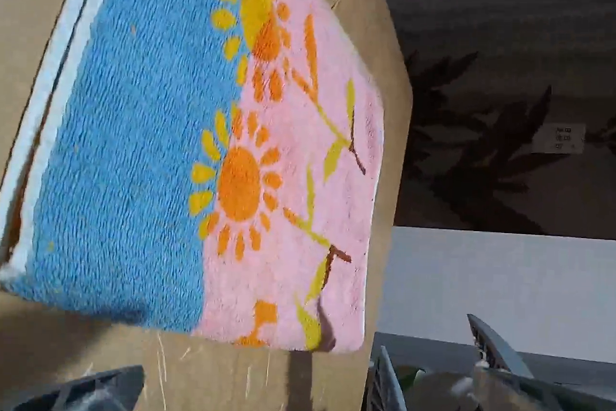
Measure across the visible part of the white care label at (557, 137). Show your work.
Physical size ≈ 12.6 cm
Opposite edges: (533, 137), (584, 139)
Apparent size = sqrt((584 - 533)^2 + (139 - 137)^2) = 51 px
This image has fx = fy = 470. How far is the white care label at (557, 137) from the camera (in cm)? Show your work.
Distance from the camera = focal length * physical size / apparent size = 470 * 12.6 / 51 = 116.1 cm
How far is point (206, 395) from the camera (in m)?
0.280
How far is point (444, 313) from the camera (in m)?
0.817
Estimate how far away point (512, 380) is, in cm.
9.8
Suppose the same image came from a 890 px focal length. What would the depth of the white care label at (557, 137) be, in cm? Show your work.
Distance from the camera = focal length * physical size / apparent size = 890 * 12.6 / 51 = 219.9 cm
